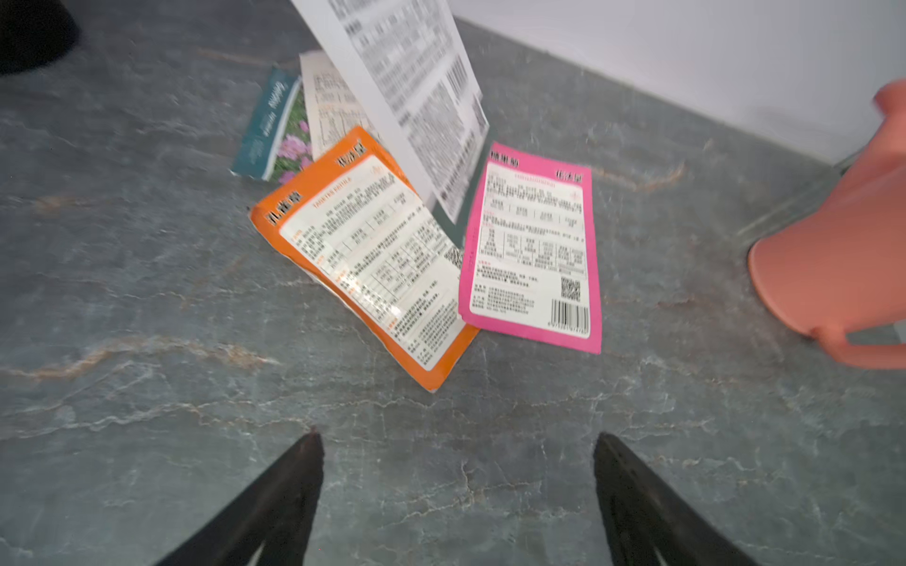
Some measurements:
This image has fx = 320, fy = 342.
[INFO] axial distance tip to the salmon-pink watering can: 6.4in
[INFO] horizontal and vertical TCP correction for the orange-backed packet seen at (347, 219): 3.2in left / 0.7in up
[INFO] required lateral move for the pink packet seen at (530, 291): right
[INFO] TCP approach distance the orange-backed packet seen at (347, 219): 6.4in
